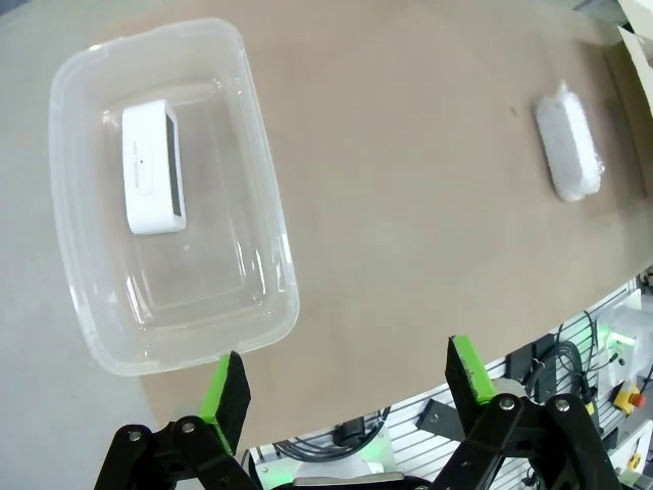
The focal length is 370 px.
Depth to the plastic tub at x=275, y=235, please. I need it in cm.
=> 33.8 cm
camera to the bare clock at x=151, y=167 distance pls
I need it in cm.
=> 32.8 cm
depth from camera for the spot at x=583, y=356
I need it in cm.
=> 71.9 cm
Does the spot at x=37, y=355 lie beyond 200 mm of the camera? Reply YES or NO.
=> YES
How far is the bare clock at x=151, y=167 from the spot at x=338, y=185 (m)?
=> 0.219 m
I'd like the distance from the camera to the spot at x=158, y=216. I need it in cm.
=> 33.0 cm
